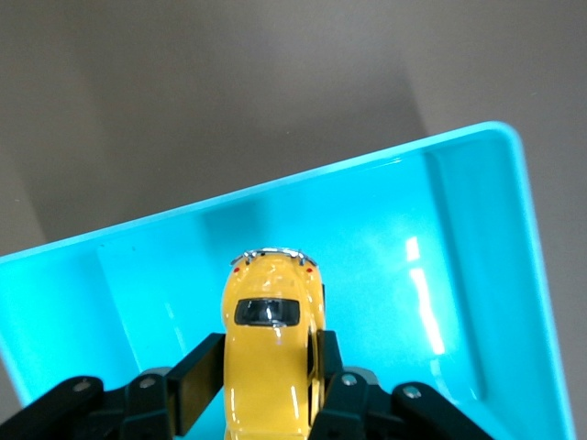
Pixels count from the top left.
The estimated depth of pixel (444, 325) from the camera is 29.8 cm.
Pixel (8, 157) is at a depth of 30.8 cm.
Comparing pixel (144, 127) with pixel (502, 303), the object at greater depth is pixel (144, 127).
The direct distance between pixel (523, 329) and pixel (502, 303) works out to 2.2 cm.
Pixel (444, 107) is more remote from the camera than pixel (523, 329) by 5.3 cm.
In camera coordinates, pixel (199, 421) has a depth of 32.8 cm.
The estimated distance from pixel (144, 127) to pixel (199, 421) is 26.9 cm.
